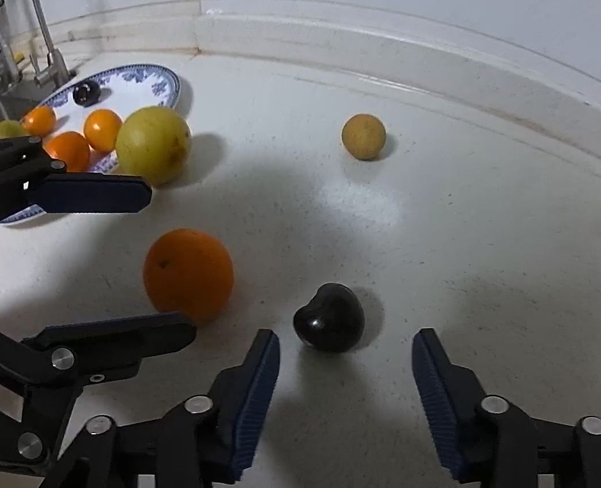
Work out how far pixel x=381, y=90 is from pixel x=423, y=314. Measure in centimeters. 19.8cm
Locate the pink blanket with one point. pink blanket not found
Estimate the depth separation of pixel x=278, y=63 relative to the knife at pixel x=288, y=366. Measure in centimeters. can't see any knife
Where in the image do you see an orange, and how far from the camera (in centimeters)? x=187, y=274, 13.4cm
how far away is the dark plum at pixel x=330, y=317 from the camera in this shot
Measure in centimeters. 13.0cm
Find a plate. Give the pixel, then the depth in centimeters. x=157, y=81, 28.5cm
